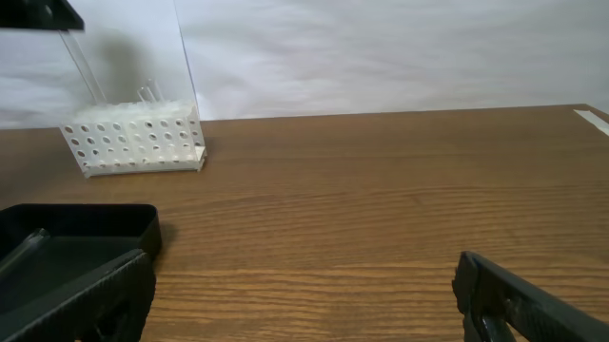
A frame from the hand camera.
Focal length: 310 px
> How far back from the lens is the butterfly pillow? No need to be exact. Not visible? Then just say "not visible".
not visible
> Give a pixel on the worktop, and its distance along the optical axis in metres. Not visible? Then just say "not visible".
(382, 209), 0.38 m
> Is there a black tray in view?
Yes.
